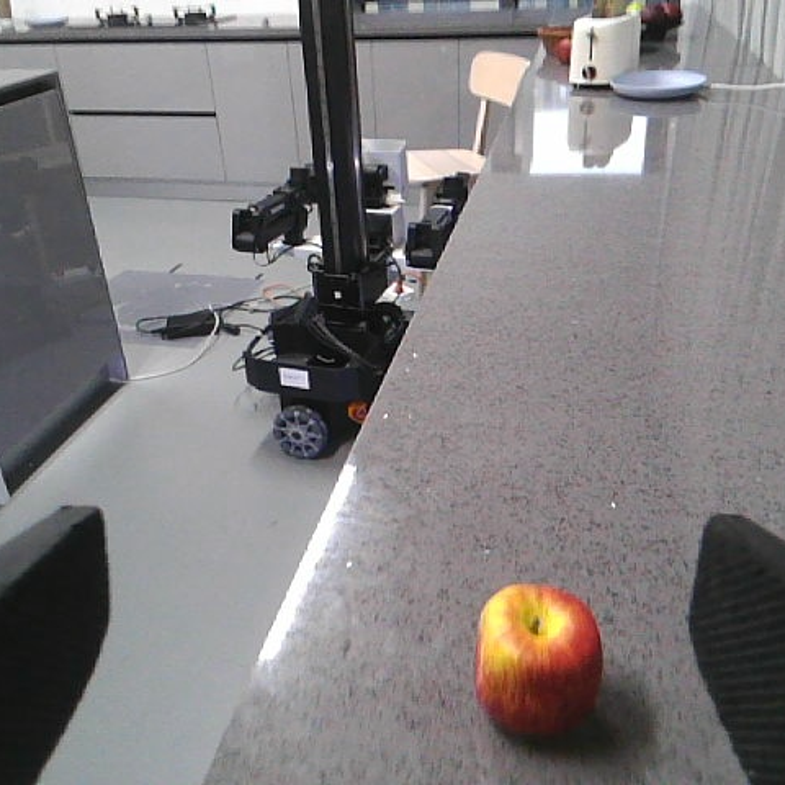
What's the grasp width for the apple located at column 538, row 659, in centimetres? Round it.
7 centimetres
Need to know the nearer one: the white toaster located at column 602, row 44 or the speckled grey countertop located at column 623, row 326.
the speckled grey countertop
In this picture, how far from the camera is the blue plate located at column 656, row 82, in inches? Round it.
80 inches
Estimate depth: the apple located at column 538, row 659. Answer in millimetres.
405 millimetres
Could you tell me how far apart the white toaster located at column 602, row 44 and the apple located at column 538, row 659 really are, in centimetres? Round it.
195 centimetres
